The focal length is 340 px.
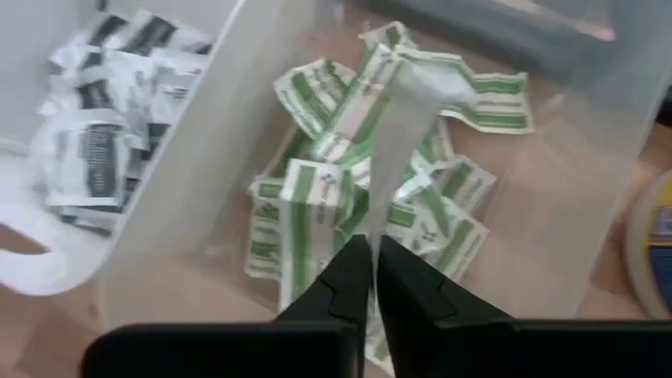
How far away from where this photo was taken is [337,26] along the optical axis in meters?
0.189

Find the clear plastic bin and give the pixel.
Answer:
(588, 210)

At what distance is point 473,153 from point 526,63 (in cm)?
5.8

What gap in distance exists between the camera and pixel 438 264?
0.553 feet

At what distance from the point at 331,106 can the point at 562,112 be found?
0.123 metres

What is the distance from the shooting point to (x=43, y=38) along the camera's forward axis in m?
0.185

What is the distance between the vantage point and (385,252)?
0.294 feet

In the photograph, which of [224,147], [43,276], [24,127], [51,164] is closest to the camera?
[43,276]

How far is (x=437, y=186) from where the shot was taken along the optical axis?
0.545ft

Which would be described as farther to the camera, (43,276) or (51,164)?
(51,164)

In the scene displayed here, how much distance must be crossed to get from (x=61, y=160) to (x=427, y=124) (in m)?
0.185

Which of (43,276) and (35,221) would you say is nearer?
(43,276)

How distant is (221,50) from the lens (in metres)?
0.119

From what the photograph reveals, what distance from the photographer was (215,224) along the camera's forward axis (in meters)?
0.180

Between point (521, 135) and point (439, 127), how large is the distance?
49 mm

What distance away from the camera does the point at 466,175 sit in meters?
0.171

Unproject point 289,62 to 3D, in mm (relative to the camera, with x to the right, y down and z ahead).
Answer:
(-26, -62, 167)

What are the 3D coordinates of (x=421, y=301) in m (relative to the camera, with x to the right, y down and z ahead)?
(0.015, 0.021, 0.064)
